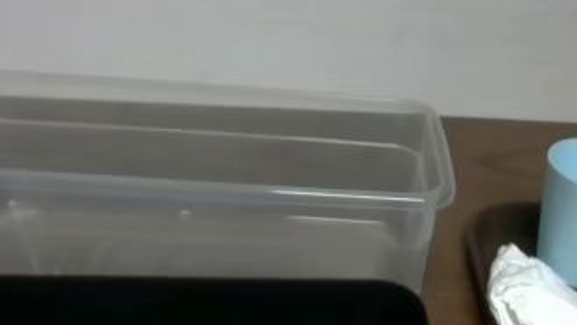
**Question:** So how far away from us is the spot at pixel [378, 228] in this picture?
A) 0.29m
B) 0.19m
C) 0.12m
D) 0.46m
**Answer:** A) 0.29m

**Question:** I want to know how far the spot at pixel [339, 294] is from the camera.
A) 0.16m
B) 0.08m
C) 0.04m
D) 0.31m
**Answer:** D) 0.31m

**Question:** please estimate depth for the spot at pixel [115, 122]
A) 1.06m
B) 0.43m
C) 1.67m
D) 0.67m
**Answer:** B) 0.43m

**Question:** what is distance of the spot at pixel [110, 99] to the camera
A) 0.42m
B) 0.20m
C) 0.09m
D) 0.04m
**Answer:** A) 0.42m

